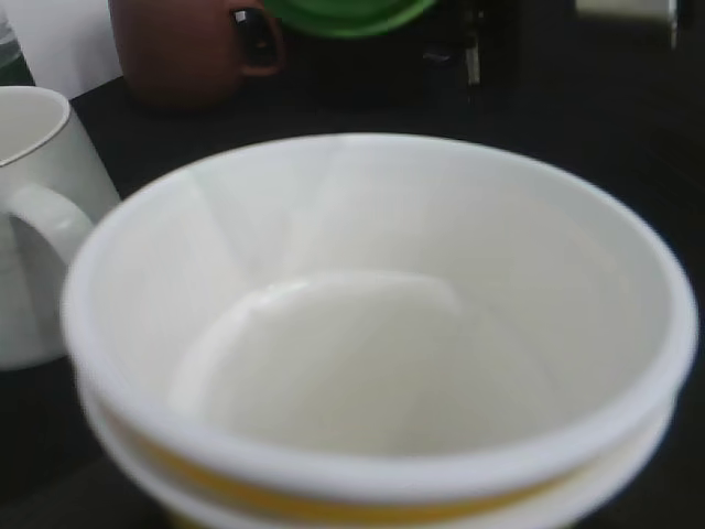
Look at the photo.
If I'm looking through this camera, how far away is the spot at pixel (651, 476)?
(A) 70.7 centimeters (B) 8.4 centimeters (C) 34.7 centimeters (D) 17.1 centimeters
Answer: D
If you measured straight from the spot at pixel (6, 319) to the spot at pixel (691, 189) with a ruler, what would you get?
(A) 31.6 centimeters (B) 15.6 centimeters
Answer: A
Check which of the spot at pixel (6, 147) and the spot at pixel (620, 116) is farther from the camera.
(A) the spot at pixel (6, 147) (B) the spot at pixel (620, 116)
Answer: B
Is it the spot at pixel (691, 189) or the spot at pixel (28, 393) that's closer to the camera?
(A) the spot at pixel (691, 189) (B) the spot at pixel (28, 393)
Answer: B
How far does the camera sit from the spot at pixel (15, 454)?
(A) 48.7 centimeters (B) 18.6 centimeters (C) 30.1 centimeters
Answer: B
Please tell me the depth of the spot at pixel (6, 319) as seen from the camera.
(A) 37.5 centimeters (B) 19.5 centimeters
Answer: B
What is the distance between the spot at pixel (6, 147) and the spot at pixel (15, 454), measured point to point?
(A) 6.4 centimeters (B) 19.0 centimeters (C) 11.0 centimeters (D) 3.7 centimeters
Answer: C
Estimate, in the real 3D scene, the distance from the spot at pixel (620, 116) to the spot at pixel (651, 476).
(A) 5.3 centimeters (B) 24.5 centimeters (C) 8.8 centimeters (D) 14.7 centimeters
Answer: B
